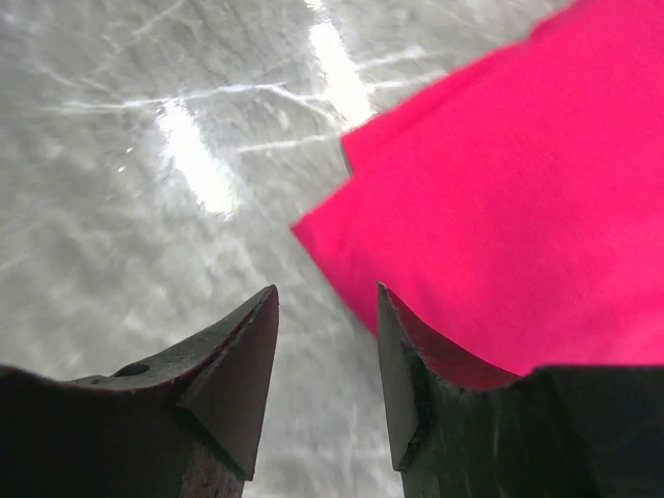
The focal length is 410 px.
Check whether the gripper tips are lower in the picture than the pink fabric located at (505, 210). yep
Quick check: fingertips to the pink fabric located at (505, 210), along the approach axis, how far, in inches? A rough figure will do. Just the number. 2
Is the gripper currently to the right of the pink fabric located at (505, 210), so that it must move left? nope
